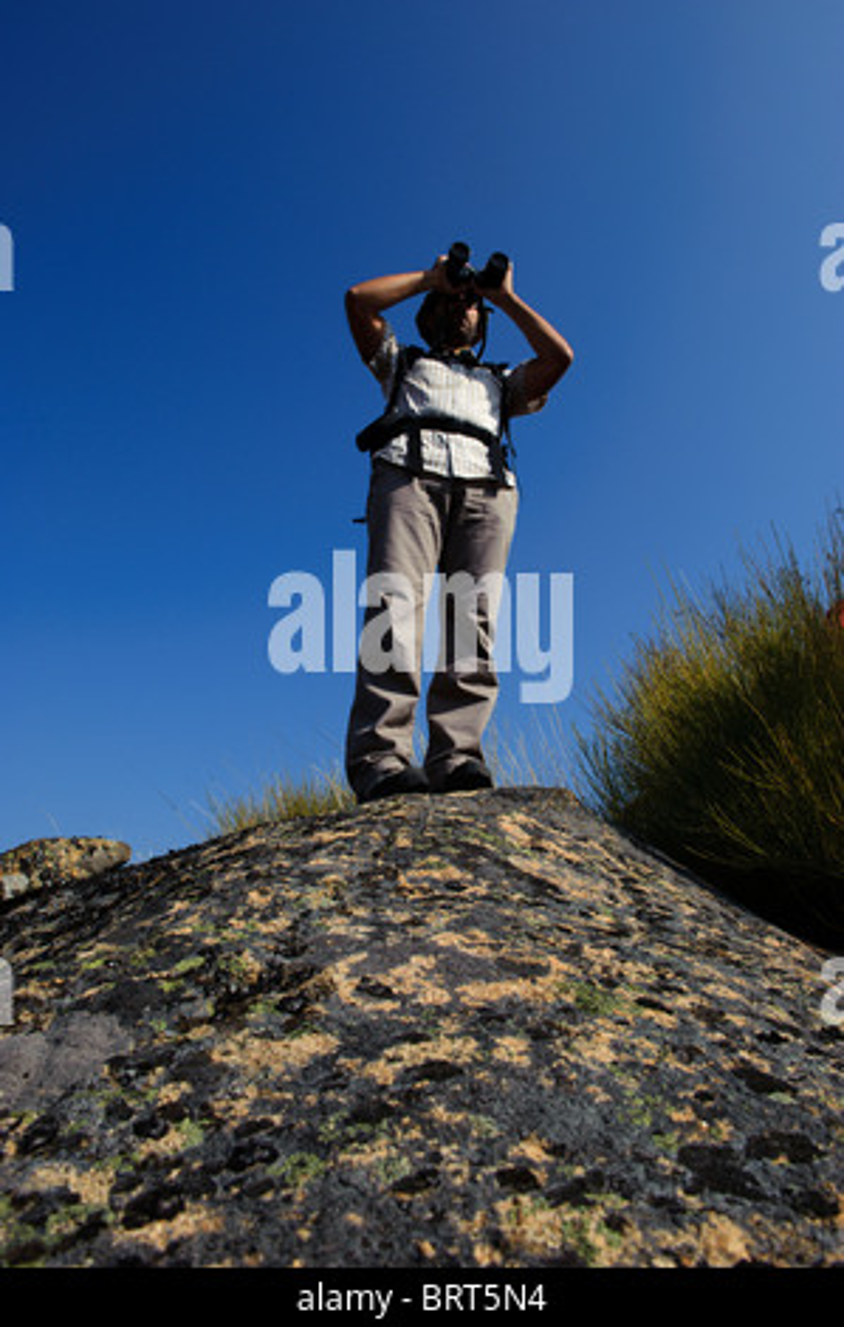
**Question:** Depth of the khaki pants seen at (399, 602) from the viewer?
**Answer:** I'd say 3.64 metres.

**Question:** distance between the man standing on rock seen at (436, 512) and the khaki pants seen at (399, 602)?
**Answer:** Straight line: 0.35 metres.

**Question:** Estimate the camera's range to the point at (808, 854).
**Answer:** Around 3.56 metres.

**Question:** Tell me the distance between the camera and the man standing on rock seen at (436, 512).
**Answer:** It's roughly 3.78 metres from the lens.

**Question:** Need depth of the point at (379, 724) from the camera.
**Answer:** Estimated at 3.58 metres.

